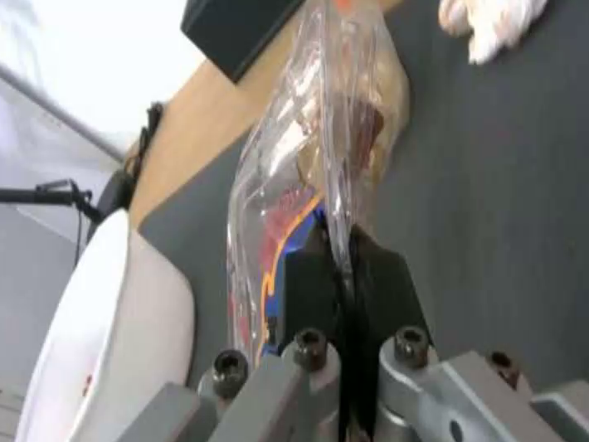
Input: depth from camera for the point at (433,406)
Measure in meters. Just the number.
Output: 0.082
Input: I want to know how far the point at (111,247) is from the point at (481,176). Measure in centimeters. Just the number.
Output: 39.7
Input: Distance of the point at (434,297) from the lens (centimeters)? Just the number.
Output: 22.5
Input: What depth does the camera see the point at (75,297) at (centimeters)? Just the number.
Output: 49.3
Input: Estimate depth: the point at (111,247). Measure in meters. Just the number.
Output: 0.464
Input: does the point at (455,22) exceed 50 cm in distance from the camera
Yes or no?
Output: No
